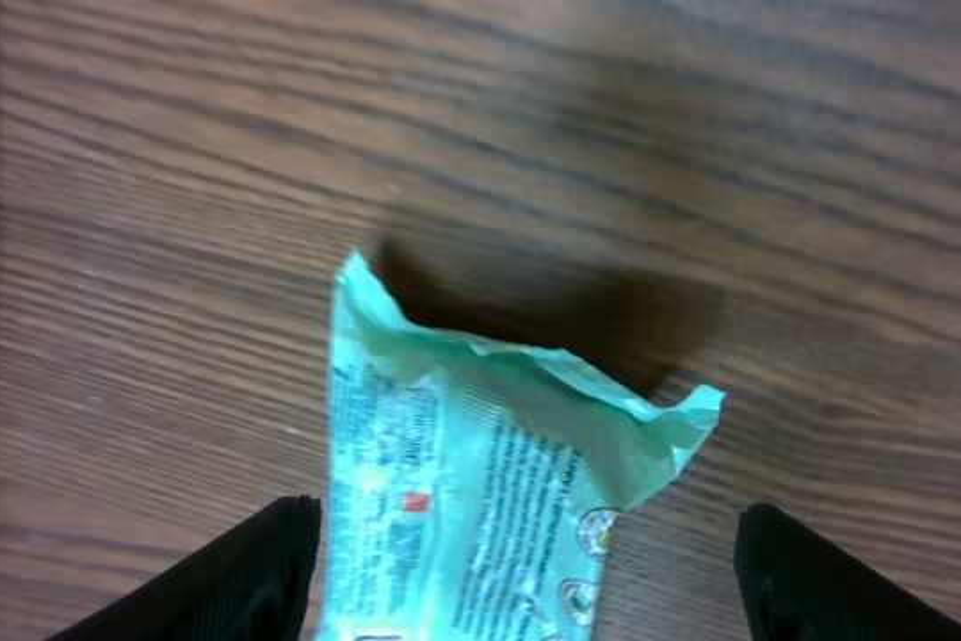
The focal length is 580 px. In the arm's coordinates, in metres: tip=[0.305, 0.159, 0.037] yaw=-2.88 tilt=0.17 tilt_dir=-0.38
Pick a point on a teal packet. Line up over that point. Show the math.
Teal packet: pixel (495, 453)
Where the gripper would land: (542, 465)
Gap right in the image ≈ -0.009 m
Gap up in the image ≈ 0.000 m
Image right, in the arm's axes = (cos(yaw), sin(yaw)) = (cos(-2.88), sin(-2.88)) = (-0.966, -0.259)
Image up, in the arm's axes = (-sin(yaw), cos(yaw)) = (0.259, -0.966)
Move = gap right × image right + gap up × image up = -0.009 × (-0.966, -0.259) + 0.000 × (0.259, -0.966) = (0.009, 0.002) m
Target = tip + move = (0.305, 0.159) + (0.009, 0.002) = (0.314, 0.161) m
Distance to move = √(0.009² + 0.002²) = 0.009 m
Already lined up (within 0.02 m)? 0.009 < 0.02, so yes
